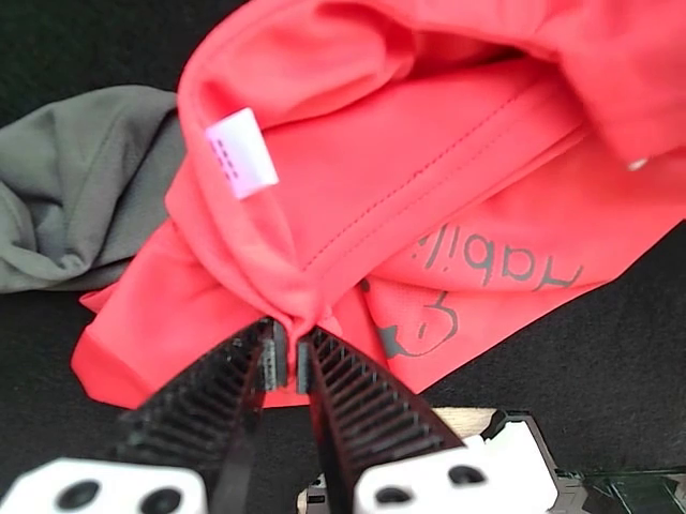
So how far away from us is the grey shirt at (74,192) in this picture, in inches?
Its depth is about 6.9 in.

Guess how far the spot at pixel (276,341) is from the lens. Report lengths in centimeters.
It's 12.6 cm away.

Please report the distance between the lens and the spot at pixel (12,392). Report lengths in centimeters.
About 24.2 cm from the camera.

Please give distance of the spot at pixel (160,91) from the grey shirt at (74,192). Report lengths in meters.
Looks like 0.048 m.

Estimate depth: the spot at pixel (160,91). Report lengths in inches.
7.1 in or so.

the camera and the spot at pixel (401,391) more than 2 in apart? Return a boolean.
True

